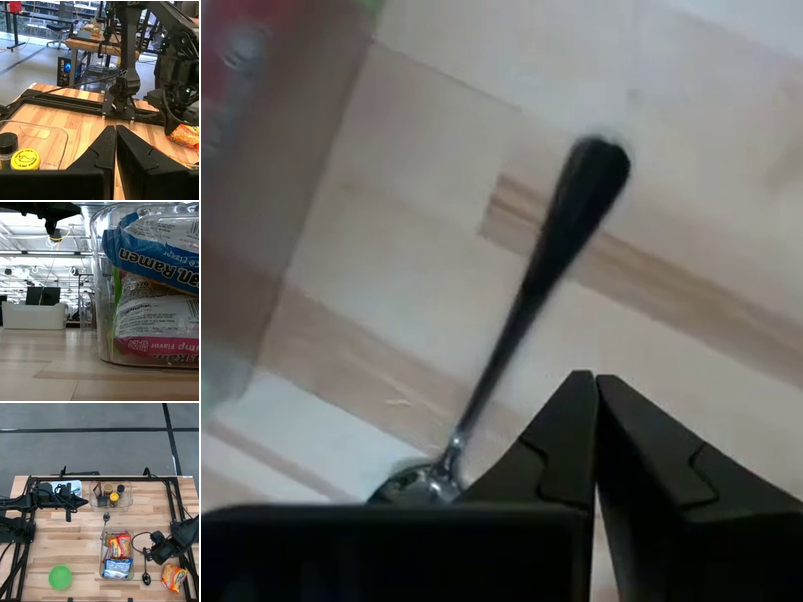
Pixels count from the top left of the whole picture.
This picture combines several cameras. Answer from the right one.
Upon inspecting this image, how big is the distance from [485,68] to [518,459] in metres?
0.140

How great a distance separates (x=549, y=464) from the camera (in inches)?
2.63

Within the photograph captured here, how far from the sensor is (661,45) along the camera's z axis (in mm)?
157

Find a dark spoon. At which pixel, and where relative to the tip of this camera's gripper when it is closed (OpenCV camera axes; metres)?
[543,269], offset (-0.005, -0.030, 0.077)

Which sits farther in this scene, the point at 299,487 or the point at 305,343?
the point at 299,487

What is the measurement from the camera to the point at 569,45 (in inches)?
6.47

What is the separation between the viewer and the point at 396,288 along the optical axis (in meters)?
0.203

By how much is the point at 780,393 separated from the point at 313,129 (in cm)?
18.3

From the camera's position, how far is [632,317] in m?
0.181

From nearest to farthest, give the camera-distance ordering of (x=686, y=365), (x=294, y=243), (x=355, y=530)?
(x=355, y=530)
(x=686, y=365)
(x=294, y=243)

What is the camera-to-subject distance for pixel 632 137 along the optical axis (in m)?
0.166

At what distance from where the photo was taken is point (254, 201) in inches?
8.22

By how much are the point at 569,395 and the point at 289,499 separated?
200 millimetres

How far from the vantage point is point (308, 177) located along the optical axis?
201 millimetres

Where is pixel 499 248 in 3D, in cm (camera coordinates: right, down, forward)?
(-0.1, -1.8, 18.8)

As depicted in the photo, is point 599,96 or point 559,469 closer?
point 559,469

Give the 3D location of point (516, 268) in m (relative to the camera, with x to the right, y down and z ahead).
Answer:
(0.005, -0.011, 0.188)

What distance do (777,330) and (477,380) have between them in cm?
10.5
